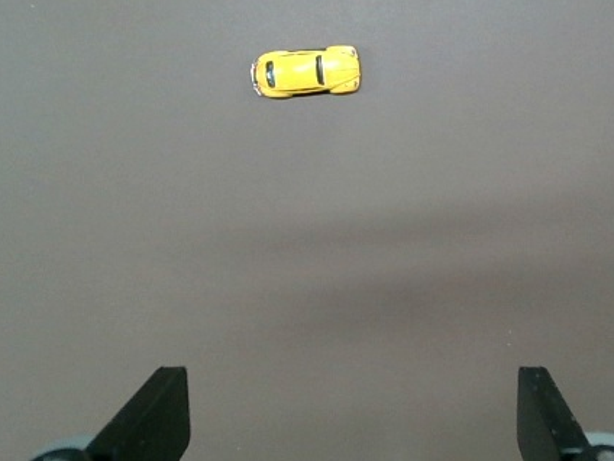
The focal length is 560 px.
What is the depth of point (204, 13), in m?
0.573
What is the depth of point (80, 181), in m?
0.599
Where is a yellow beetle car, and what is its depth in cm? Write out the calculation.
Position in the image: (280, 74)
Edges: (251, 76), (359, 68)
Apparent span = √((359 - 251)² + (76 - 68)²) = 108 px
True span ≈ 11.0 cm
Distance from the camera = focal length · true span / apparent span = 560 · 11.0 / 108 = 57.0 cm
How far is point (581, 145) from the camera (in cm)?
59.6
